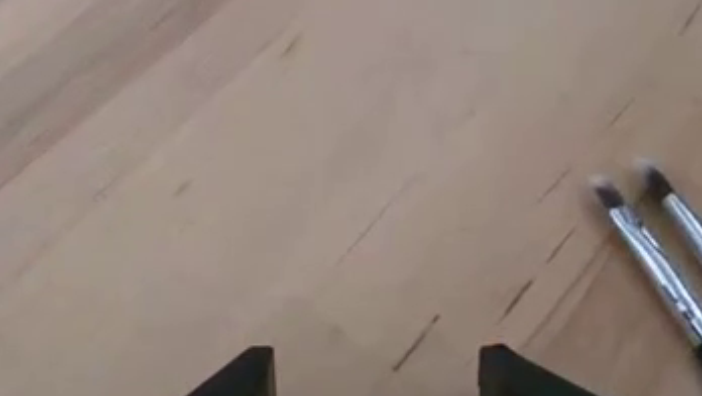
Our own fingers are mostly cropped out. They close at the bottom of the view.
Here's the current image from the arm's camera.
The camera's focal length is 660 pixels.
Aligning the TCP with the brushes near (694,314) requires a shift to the right.
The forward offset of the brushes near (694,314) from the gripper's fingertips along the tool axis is 0.6 in.
